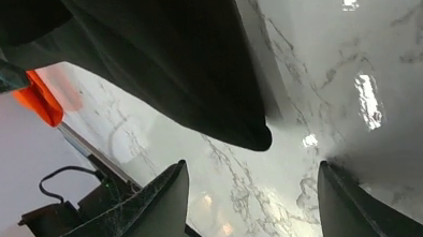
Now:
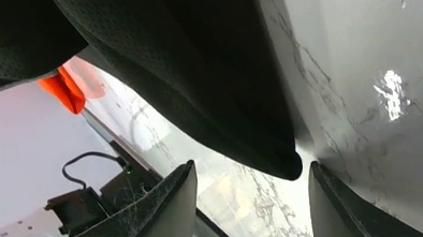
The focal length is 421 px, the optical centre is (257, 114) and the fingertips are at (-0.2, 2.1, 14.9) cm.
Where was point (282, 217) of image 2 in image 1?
[258, 206]
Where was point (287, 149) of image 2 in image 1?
[257, 124]
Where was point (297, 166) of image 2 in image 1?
[267, 139]
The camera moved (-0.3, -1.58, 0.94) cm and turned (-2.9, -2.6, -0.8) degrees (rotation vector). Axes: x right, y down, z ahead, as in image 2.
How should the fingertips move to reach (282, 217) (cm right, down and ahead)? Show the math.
Same point in image 1: (258, 206)
Lens distortion: small
Corrected for the turn = (258, 206) rotated by (2.9, 2.6, 0.8) degrees = (276, 184)
Shift in y = 184 − 217 = -33 px
Pixels from centre = 184 − 114 = 70 px
Depth = (focal length × move down − pixels from centre × move ahead) / shift = (421 × (-1.58) − 70 × 0.94) / (-33) = (-665.18 − 65.8) / (-33) = -730.98 / (-33) = 22.2 cm
Right of the camera = (x − centre x) × depth / focal length = (282 − 257) × 22.2 / 421 = 1.3 cm
Down from the camera = (y − centre y) × depth / focal length = (217 − 114) × 22.2 / 421 = 5.4 cm
Offset = (right, down, depth) − fingertips = (1.3, 5.4, 22.2) − (-0.2, 2.1, 14.9) = (1.5, 3.3, 7.3) cm
Between the fingers? no
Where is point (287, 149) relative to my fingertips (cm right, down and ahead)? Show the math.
Same point in image 1: (257, 124)
Lens distortion: small
Corrected for the turn = (257, 124) rotated by (2.9, 2.6, 0.8) degrees = (276, 103)
Shift in y = 103 − 149 = -46 px
Pixels from centre = 103 − 114 = -11 px
Depth = (focal length × move down − pixels from centre × move ahead) / shift = (421 × (-1.58) − (-11) × 0.94) / (-46) = (-665.18 − (-10.34)) / (-46) = -654.84 / (-46) = 14.2 cm
Right of the camera = (x − centre x) × depth / focal length = (287 − 257) × 14.2 / 421 = 1.0 cm
Down from the camera = (y − centre y) × depth / focal length = (149 − 114) × 14.2 / 421 = 1.2 cm
Offset = (right, down, depth) − fingertips = (1.0, 1.2, 14.2) − (-0.2, 2.1, 14.9) = (1.2, -0.9, -0.7) cm
Between the fingers? maybe
